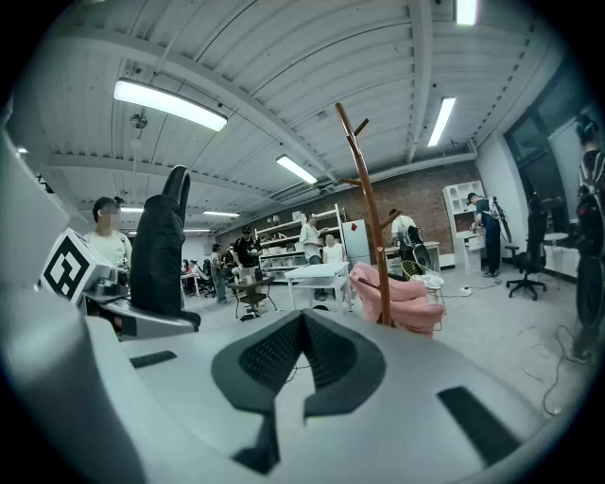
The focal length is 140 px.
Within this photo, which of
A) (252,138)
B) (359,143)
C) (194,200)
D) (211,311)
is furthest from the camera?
(194,200)

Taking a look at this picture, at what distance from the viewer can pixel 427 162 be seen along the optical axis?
2155 mm

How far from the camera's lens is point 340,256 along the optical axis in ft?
8.64

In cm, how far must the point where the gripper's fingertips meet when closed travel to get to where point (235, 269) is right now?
234.3

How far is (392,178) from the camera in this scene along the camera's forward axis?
9.237 ft

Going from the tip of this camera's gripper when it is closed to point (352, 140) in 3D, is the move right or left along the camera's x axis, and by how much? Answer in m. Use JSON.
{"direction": "right", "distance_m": 0.163}

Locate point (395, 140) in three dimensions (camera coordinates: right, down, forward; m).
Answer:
(1.673, -1.835, 1.998)

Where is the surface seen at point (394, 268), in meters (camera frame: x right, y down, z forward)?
(1.818, 0.555, 2.531)

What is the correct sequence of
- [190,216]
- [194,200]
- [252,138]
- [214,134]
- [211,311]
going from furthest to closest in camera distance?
1. [190,216]
2. [194,200]
3. [211,311]
4. [252,138]
5. [214,134]

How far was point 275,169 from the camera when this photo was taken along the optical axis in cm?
264.8

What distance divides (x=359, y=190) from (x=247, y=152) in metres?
2.56

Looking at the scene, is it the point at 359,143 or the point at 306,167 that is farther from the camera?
the point at 306,167

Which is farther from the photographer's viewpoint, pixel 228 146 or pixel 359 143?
pixel 359 143

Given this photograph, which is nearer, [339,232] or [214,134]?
[214,134]

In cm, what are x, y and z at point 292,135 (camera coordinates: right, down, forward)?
(-15.3, -147.6, 171.8)

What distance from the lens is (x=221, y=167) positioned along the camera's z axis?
220.4cm

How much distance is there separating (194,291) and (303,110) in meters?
5.56

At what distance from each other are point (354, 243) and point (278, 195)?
7.437 feet

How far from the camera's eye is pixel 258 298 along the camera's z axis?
2.13m

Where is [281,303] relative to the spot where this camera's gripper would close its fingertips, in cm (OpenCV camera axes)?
(-42.3, 115.9, 248.9)

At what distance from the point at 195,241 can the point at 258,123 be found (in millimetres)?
5180

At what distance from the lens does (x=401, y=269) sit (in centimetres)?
244.5

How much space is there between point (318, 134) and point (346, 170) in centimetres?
143.0

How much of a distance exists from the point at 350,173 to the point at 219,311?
4313 millimetres

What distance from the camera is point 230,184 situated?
8.982 feet

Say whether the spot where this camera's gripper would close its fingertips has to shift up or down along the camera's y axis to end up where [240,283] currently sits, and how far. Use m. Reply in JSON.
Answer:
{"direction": "down", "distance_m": 0.613}

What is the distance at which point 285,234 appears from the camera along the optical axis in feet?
13.25
